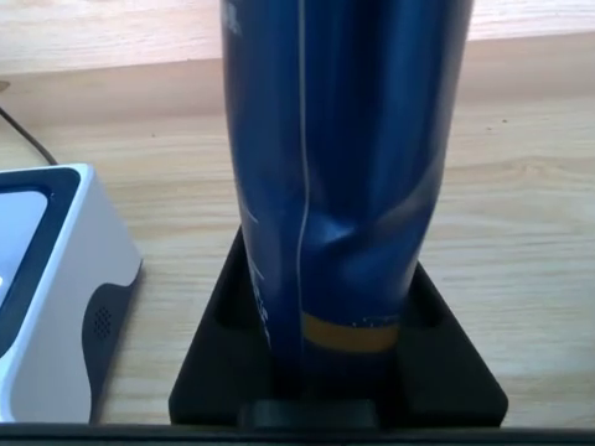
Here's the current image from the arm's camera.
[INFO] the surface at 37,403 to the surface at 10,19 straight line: 16.1 in
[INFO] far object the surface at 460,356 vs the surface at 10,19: The surface at 10,19
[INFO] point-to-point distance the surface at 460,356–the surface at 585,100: 12.0 in
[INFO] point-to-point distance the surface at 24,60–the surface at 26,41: 0.9 in
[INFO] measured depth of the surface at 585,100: 11.5 in
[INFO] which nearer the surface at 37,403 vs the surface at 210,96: The surface at 37,403
